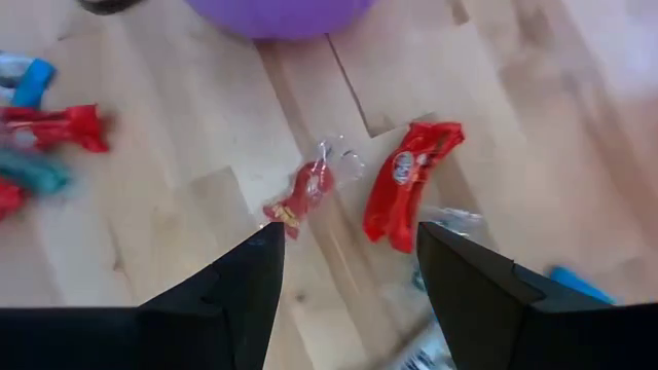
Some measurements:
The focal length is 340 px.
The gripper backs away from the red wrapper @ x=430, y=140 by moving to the left.
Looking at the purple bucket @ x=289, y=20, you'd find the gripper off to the right in this shot.
